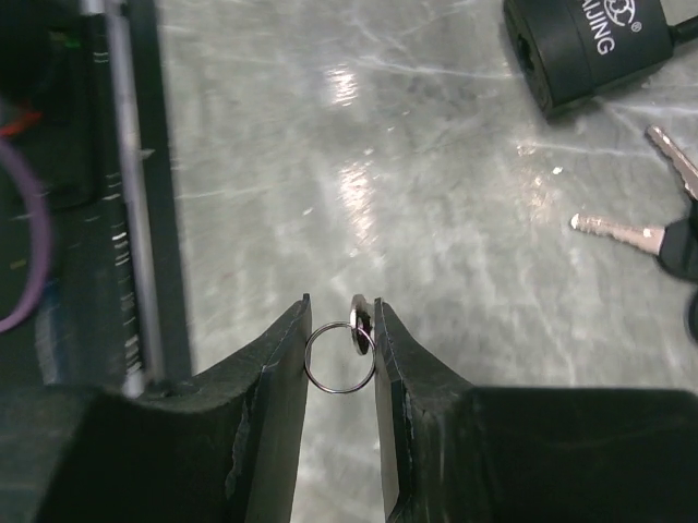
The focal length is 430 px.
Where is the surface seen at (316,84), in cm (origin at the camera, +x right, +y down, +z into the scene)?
(-2.1, -9.3, 22.6)

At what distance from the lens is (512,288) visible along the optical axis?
0.20 meters

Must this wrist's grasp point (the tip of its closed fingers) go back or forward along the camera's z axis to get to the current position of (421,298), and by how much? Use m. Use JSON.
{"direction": "forward", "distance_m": 0.063}

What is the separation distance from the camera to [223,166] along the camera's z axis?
0.796 feet

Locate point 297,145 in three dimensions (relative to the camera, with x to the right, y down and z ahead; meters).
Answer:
(-0.032, -0.061, 0.230)

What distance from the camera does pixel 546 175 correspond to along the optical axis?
19.6cm

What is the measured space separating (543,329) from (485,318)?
0.085ft

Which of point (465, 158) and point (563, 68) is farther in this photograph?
point (465, 158)

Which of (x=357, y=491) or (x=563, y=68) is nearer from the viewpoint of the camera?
(x=563, y=68)

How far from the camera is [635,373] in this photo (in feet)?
0.61

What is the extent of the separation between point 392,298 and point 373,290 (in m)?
0.01

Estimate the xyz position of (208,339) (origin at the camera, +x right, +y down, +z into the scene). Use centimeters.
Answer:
(-8.5, 4.6, 24.7)

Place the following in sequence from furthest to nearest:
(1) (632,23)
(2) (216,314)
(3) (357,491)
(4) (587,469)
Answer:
(2) (216,314) > (3) (357,491) > (1) (632,23) > (4) (587,469)

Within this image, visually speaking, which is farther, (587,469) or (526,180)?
(526,180)

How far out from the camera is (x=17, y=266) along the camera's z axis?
0.913ft

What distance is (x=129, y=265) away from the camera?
262mm

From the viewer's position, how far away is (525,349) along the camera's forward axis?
19.9 cm

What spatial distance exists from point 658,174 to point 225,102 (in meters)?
0.22

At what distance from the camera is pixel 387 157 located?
21.6cm

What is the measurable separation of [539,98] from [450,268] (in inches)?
3.37

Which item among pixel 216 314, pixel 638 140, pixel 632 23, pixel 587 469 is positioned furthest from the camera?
pixel 216 314

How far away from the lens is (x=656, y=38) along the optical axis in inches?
6.41

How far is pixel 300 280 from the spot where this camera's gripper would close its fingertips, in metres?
0.09

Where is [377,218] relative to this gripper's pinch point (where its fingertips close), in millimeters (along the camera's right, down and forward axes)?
(16, -39, 69)

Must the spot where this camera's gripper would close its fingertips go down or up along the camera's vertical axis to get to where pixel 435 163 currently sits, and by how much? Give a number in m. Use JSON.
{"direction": "up", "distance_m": 0.065}

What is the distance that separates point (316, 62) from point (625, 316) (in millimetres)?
194

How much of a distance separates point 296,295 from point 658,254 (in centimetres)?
17.0
